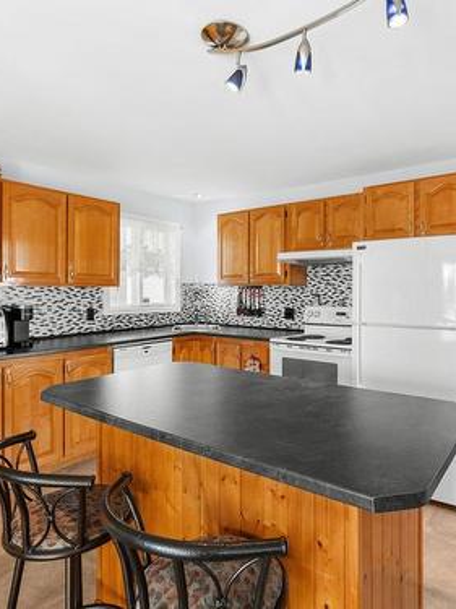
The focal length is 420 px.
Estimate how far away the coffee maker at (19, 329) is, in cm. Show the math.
Endpoints: (18, 306), (18, 349)
True span ≈ 32.1 cm
Apparent span = 349 - 306 = 43 px
Depth = focal length × true span / apparent span = 420 × 32.1 / 43 = 313.5 cm
